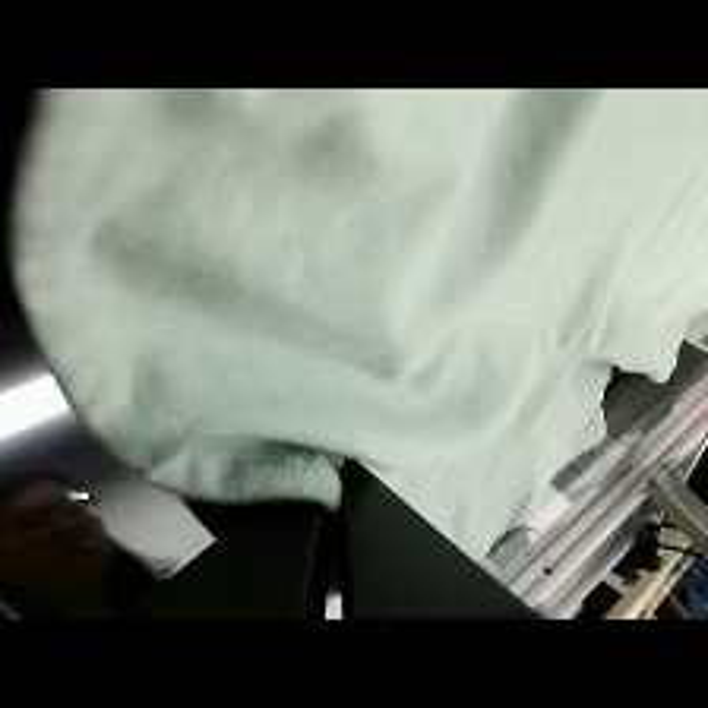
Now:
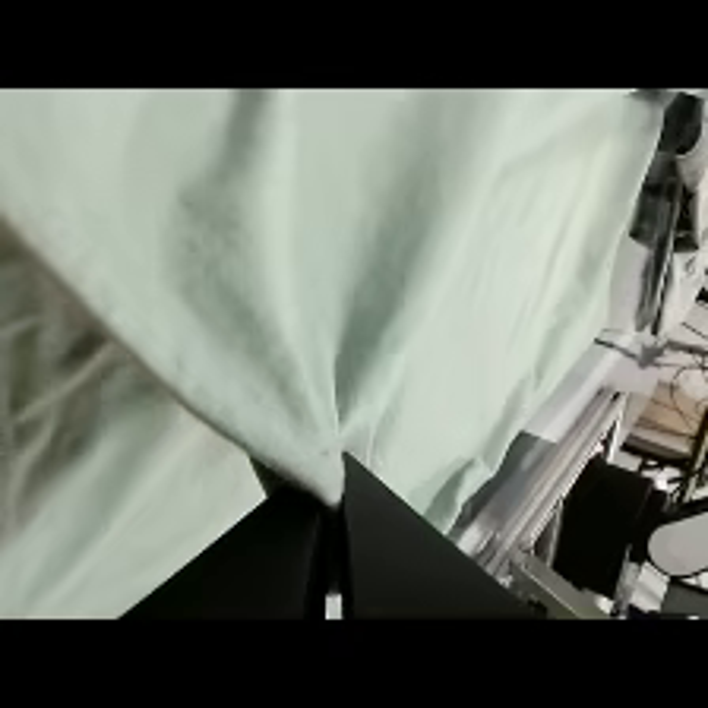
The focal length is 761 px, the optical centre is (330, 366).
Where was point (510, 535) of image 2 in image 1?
[654, 450]
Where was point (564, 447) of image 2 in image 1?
out of view
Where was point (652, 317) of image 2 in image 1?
out of view
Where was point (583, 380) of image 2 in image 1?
out of view
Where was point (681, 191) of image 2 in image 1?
out of view
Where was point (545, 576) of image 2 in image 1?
[691, 506]
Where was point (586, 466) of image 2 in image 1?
out of view
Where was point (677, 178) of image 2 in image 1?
out of view
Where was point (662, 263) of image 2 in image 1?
out of view
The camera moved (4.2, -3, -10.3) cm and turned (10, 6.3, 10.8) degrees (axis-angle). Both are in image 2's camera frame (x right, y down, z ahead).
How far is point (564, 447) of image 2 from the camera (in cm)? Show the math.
Same point in image 1: out of view, so can't triangulate
Depth by eye ≈ 82.8 cm
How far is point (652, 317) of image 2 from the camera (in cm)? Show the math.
Same point in image 1: out of view, so can't triangulate
Depth by eye ≈ 99.8 cm
